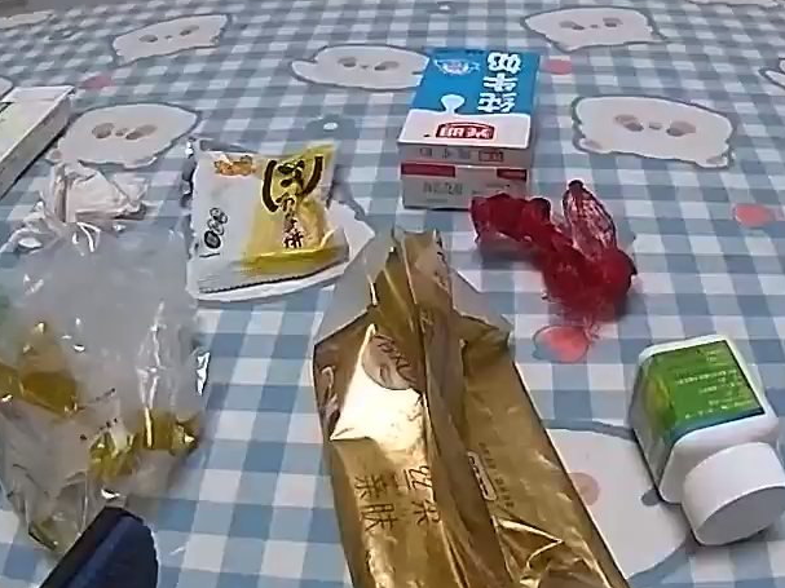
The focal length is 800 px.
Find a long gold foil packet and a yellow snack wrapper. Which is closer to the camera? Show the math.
Long gold foil packet: pixel (457, 478), depth ≈ 21.2 cm
Yellow snack wrapper: pixel (269, 220), depth ≈ 40.2 cm
Depths: 21.2 < 40.2
Closer to the camera: long gold foil packet
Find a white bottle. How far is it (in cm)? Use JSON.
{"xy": [709, 427], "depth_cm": 25.7}
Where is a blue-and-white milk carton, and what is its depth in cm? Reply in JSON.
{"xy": [476, 123], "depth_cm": 40.0}
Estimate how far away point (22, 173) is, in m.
0.447
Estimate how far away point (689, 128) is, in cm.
47.9
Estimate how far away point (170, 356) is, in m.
0.292
